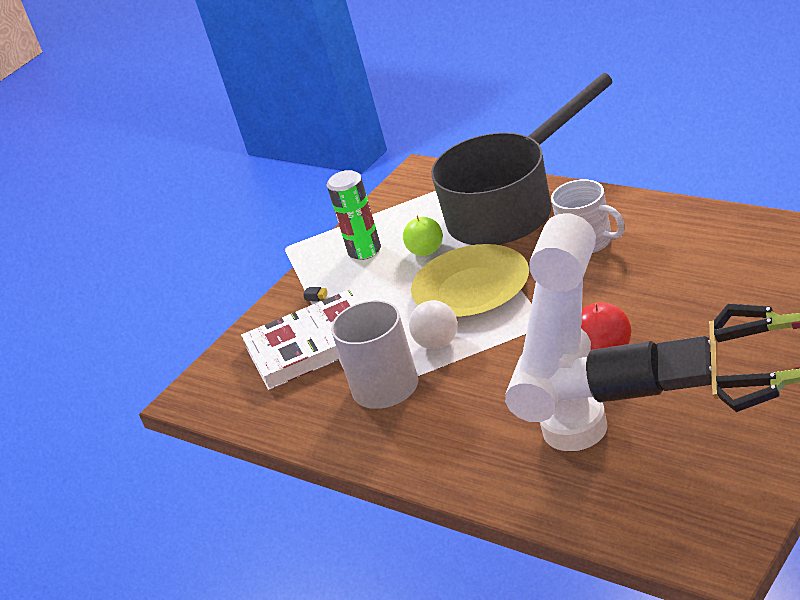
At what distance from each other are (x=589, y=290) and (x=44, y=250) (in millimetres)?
2154

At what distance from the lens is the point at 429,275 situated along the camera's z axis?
6.805ft

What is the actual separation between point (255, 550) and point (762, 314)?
1333 mm

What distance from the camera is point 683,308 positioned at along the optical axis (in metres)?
1.898

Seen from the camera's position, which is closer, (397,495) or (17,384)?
(397,495)

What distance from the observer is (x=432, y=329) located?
1.908 m

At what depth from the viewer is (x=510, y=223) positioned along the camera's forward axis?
6.892 feet

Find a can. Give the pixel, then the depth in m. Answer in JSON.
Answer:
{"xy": [354, 215], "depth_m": 2.122}

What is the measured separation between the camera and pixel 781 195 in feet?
10.428

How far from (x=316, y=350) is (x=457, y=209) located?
0.316 meters

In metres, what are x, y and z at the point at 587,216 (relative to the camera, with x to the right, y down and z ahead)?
(0.266, -0.118, 2.013)

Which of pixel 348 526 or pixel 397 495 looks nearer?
pixel 397 495

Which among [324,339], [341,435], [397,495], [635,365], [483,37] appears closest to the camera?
[635,365]

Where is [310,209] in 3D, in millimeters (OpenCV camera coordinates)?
(-227, -230, 3609)

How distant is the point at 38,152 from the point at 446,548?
224.4 cm

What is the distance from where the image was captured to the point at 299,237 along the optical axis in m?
3.513

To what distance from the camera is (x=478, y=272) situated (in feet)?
6.784

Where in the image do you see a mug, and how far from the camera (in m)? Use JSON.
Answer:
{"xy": [376, 360], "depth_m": 1.830}

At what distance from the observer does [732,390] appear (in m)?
1.747
